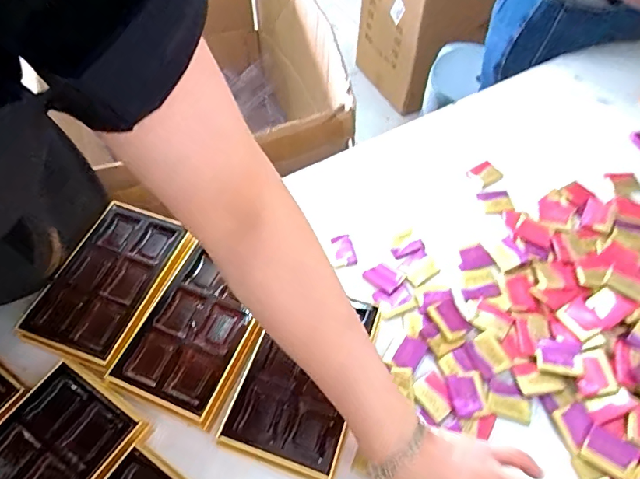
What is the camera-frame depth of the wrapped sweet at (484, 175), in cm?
59.5
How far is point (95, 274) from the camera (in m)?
0.464
